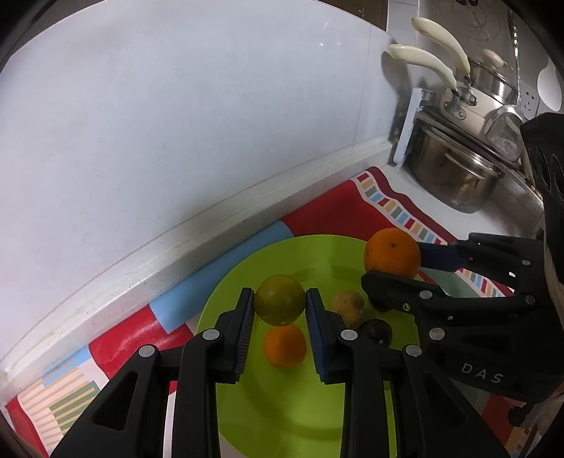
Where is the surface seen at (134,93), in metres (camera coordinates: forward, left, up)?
(0.086, 0.084, 0.080)

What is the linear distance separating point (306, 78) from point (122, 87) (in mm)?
152

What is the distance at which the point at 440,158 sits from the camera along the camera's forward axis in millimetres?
270

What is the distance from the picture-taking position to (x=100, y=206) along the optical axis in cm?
10.8

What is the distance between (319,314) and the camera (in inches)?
3.55

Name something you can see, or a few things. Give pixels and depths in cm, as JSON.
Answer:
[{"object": "steel pot", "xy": [455, 176], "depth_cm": 26.2}, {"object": "green fruit", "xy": [280, 299], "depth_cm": 10.5}, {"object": "small orange fruit", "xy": [285, 345], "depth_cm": 13.3}]

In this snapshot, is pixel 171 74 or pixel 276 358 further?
pixel 276 358

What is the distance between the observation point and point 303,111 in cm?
18.7

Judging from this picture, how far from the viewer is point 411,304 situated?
0.295ft

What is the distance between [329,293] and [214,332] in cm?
13.5

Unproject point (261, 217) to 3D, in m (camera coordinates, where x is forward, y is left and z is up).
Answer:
(0.212, 0.020, 0.011)

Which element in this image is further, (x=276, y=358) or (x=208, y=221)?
(x=208, y=221)

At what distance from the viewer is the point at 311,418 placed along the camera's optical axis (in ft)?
0.369

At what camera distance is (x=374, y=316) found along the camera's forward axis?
17.0cm

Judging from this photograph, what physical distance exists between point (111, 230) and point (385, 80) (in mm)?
373

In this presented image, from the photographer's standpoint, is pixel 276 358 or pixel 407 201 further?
pixel 407 201

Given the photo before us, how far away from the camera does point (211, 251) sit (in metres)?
0.189

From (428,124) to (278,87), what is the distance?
276mm
